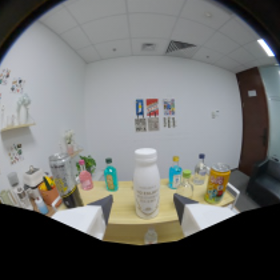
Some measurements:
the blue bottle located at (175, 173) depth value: 31.0 centimetres.
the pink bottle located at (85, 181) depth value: 31.9 centimetres.
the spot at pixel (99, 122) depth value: 199.2 centimetres.
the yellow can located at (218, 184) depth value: 20.4 centimetres.
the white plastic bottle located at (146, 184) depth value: 19.4 centimetres.
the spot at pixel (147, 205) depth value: 20.1 centimetres.
